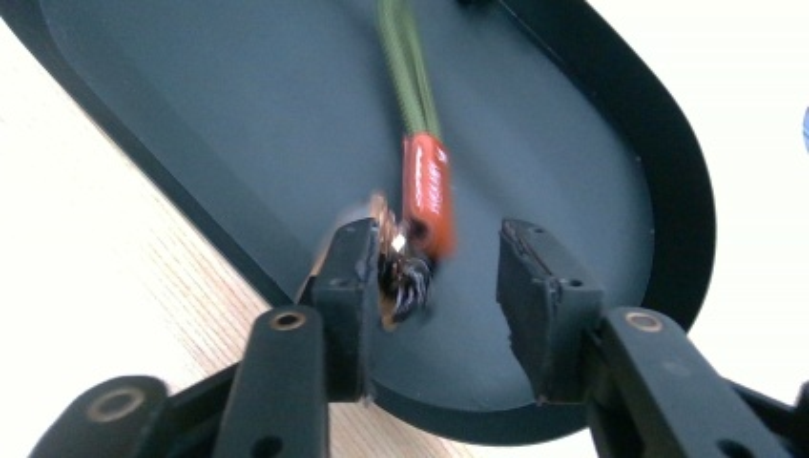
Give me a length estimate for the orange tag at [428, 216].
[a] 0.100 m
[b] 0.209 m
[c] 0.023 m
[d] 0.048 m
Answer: [d] 0.048 m
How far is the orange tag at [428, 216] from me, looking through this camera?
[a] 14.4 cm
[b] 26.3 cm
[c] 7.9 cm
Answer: [a] 14.4 cm
